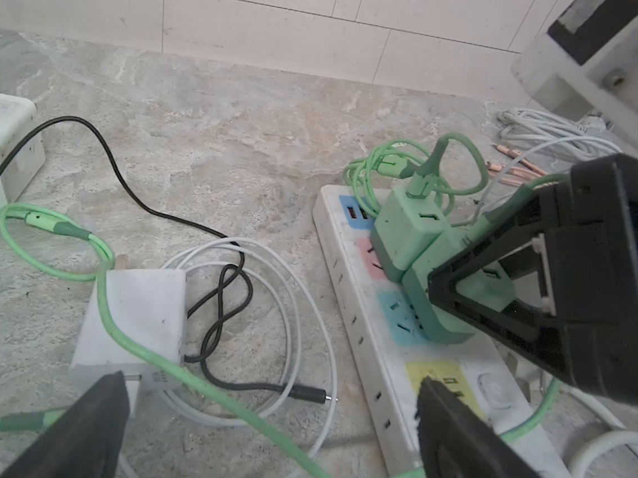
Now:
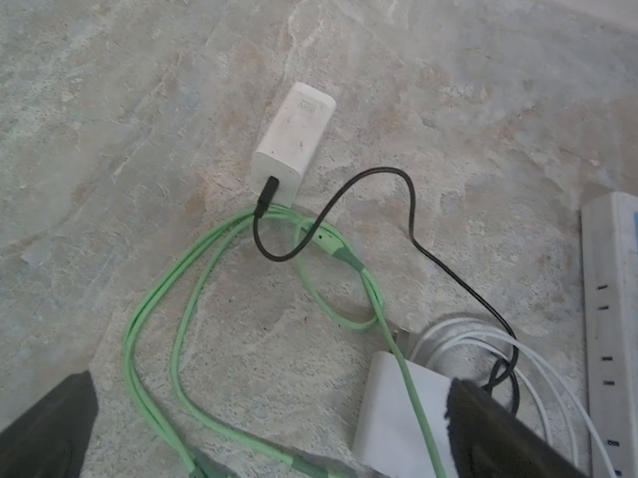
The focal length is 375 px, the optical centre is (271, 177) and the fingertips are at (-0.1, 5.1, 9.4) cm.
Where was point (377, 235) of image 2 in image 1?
[110, 212]
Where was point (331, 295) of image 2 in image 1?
[59, 267]
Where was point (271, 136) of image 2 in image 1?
out of view
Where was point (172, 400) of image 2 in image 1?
out of view
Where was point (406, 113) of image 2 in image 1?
[135, 131]
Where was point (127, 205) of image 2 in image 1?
out of view
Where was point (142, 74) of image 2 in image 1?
out of view
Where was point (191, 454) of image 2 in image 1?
out of view
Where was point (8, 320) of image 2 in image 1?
out of view
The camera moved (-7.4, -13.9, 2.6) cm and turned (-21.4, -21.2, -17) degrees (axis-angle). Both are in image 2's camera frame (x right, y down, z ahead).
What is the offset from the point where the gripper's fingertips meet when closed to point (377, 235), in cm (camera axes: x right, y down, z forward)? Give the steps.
Same point in image 1: (110, 212)
Lens distortion: small
Without the rotation = (110, 212) rotated by (21.4, 21.2, 17) degrees = (271, 45)
Parallax in y = 45 - 235 = -190 px
Pixels from centre = 45 - 177 = -132 px
Depth = (focal length * move down - pixels from centre * move ahead) / parallax = (375 * (-13.9) - (-132) * 2.6) / (-190) = (-5212.5 - (-343.2)) / (-190) = -4869.3 / (-190) = 25.6 cm
Right of the camera ~ 7.3 cm
Down from the camera ~ 3.7 cm
From the fingertips = (right, down, depth) - fingertips = (7.3, 3.7, 25.6) - (-0.1, 5.1, 9.4) = (7.4, -1.4, 16.2) cm
If I closed now, would that point be between the fingertips? no
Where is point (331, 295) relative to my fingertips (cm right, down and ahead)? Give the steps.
Same point in image 1: (59, 267)
Lens distortion: small
Without the rotation = (59, 267) rotated by (21.4, 21.2, 17) degrees = (220, 84)
Parallax in y = 84 - 295 = -211 px
Pixels from centre = 84 - 177 = -93 px
Depth = (focal length * move down - pixels from centre * move ahead) / parallax = (375 * (-13.9) - (-93) * 2.6) / (-211) = (-5212.5 - (-241.8)) / (-211) = -4970.7 / (-211) = 23.6 cm
Right of the camera ~ 3.8 cm
Down from the camera ~ 6.9 cm
From the fingertips = (right, down, depth) - fingertips = (3.8, 6.9, 23.6) - (-0.1, 5.1, 9.4) = (3.9, 1.8, 14.2) cm
If I closed now, would that point be between the fingertips? no
